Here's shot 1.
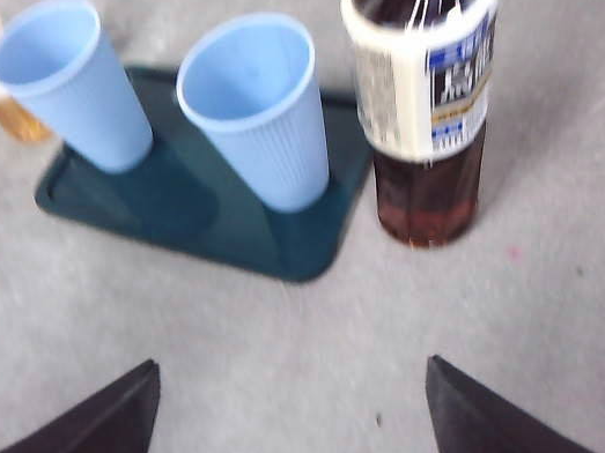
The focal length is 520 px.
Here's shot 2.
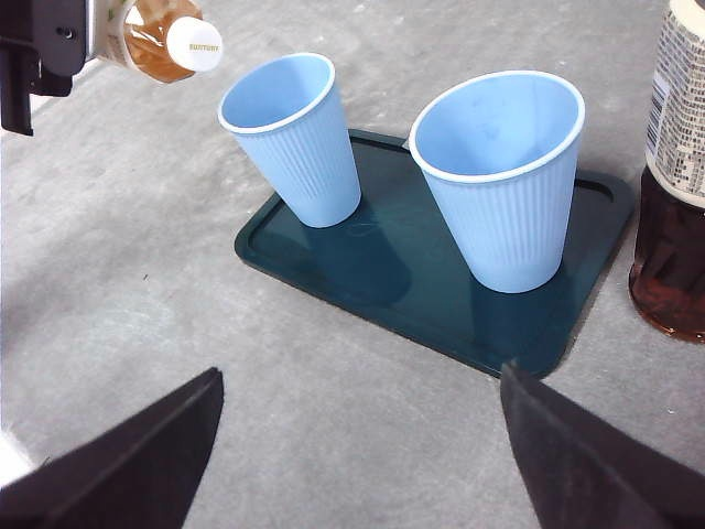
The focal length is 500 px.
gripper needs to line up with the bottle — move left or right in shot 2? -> left
